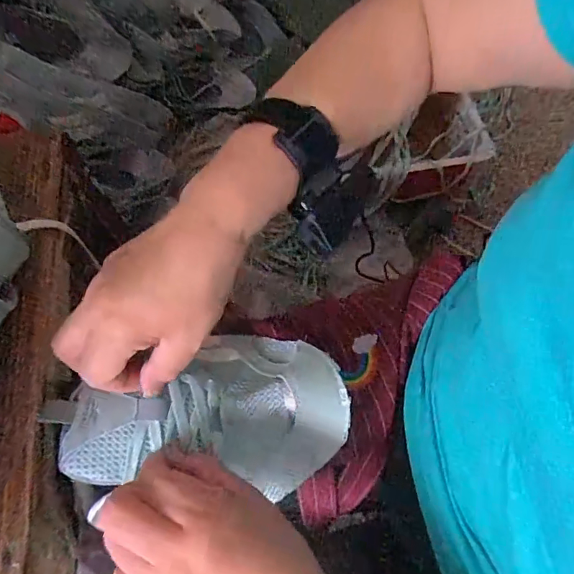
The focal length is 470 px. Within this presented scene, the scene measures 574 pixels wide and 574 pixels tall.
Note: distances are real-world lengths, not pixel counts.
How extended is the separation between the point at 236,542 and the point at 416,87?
0.972ft

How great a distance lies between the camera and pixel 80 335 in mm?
288

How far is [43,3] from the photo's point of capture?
611 mm

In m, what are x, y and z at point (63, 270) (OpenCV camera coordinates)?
(-0.186, -0.013, 0.395)

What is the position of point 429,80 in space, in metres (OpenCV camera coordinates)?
(0.095, -0.137, 0.316)

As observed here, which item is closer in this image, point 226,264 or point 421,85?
point 226,264

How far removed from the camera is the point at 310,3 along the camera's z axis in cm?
120.5

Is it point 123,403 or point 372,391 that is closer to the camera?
point 123,403

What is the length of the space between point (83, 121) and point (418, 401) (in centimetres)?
54.5

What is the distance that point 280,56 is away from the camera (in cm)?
101.3

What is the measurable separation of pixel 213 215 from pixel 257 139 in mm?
53

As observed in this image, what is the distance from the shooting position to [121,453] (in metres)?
0.312

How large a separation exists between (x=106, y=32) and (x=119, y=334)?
574 millimetres

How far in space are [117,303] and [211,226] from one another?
0.068 meters

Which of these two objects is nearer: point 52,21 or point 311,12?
point 52,21

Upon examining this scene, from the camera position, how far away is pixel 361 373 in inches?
14.22

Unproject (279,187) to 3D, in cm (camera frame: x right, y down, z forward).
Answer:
(-0.5, -6.0, 28.6)

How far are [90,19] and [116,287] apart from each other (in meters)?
0.550

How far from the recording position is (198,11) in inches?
32.57

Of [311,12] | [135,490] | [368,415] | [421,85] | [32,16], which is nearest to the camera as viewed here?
[135,490]

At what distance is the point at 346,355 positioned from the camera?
0.369m

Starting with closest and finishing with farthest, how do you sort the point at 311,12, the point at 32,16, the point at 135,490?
the point at 135,490
the point at 32,16
the point at 311,12

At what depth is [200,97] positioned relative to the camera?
0.953 metres
